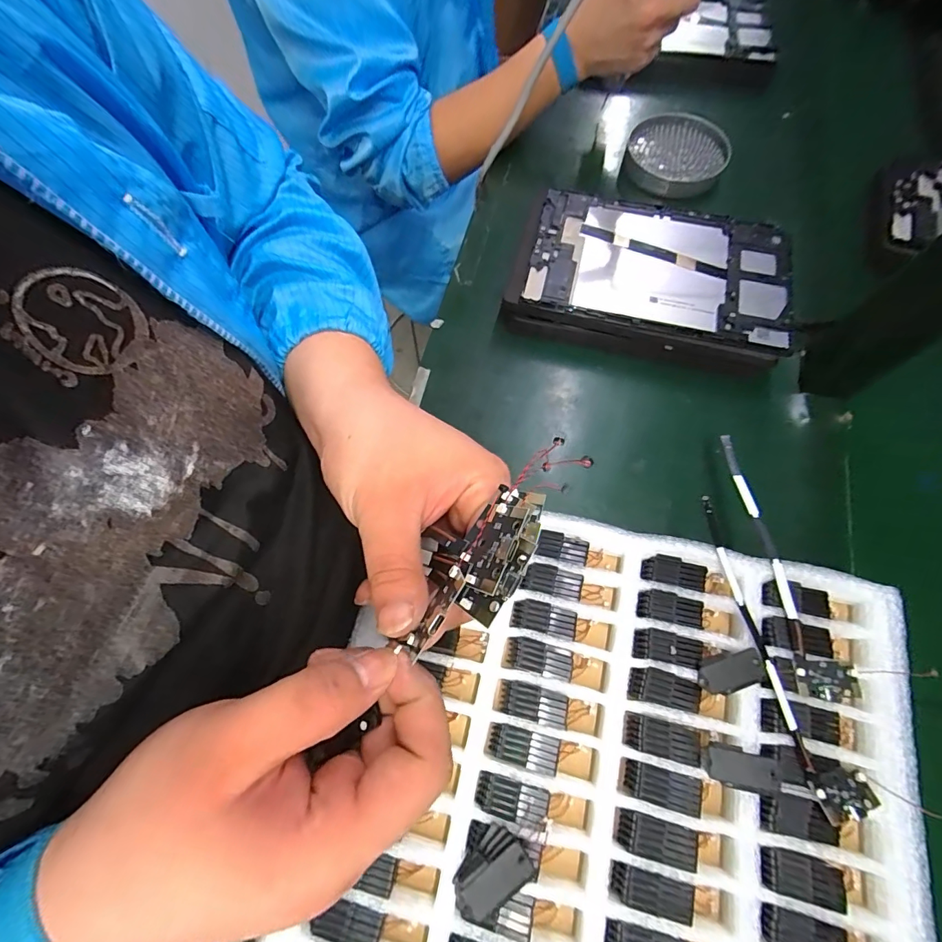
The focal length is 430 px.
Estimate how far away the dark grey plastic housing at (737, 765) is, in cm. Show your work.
Edge pixels: (703, 756), (781, 783)
Actual size ≈ 4.7 cm
Apparent size = √((781 − 703)² + (783 − 756)²) = 83 px
Distance = focal length × actual size ÷ apparent size = 430 × 4.7 ÷ 83 = 24.3 cm
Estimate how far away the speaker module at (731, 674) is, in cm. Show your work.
Edge pixels: (697, 682), (762, 660)
Actual size ≈ 4.2 cm
Apparent size = √((762 − 697)² + (682 − 660)²) = 69 px
Distance = focal length × actual size ÷ apparent size = 430 × 4.2 ÷ 69 = 26.2 cm
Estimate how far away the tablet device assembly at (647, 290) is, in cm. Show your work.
Edge pixels: (505, 290), (795, 336)
Actual size ≈ 28.6 cm
Apparent size = √((795 − 505)² + (336 − 290)²) = 294 px
Distance = focal length × actual size ÷ apparent size = 430 × 28.6 ÷ 294 = 41.8 cm
